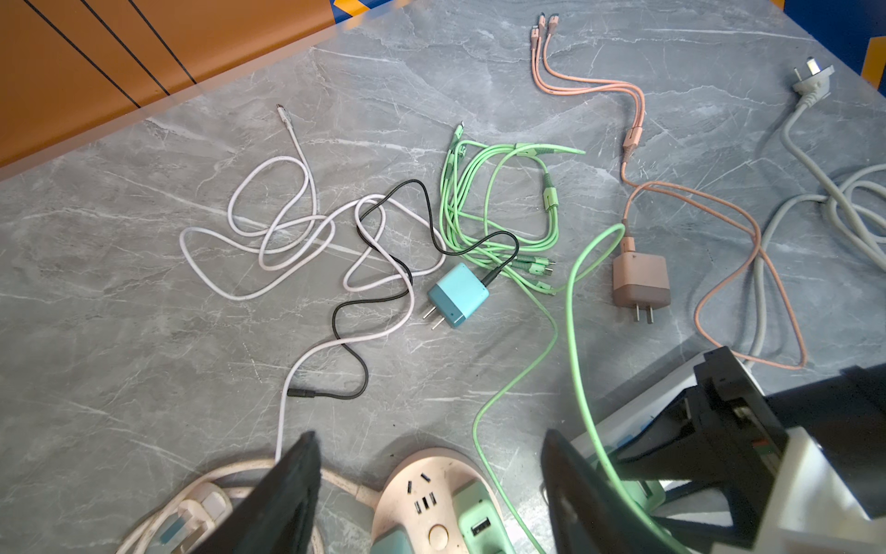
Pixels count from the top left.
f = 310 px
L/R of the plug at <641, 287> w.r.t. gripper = right
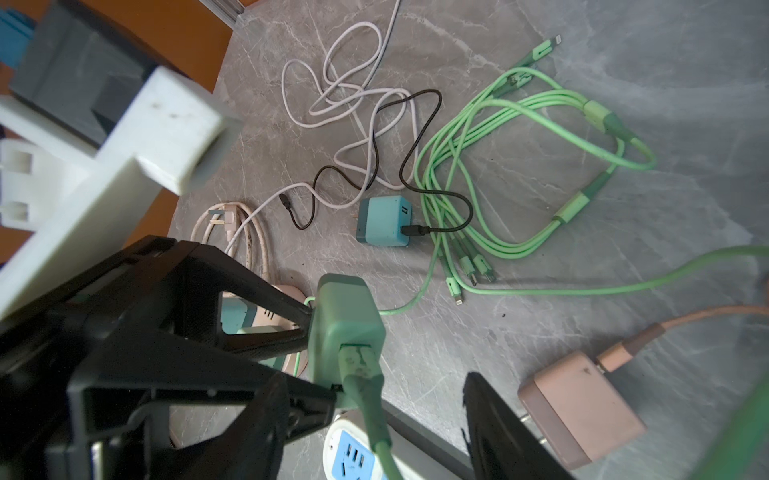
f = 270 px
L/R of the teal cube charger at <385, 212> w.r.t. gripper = right
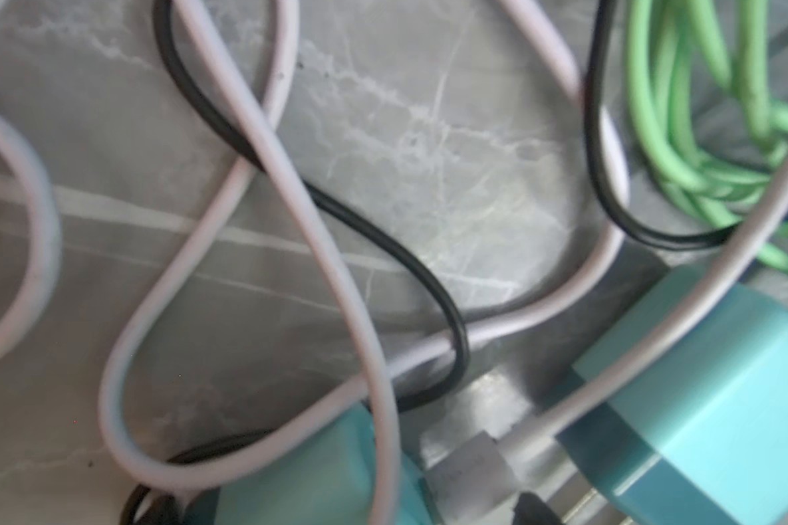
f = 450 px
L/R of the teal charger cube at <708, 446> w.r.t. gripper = right
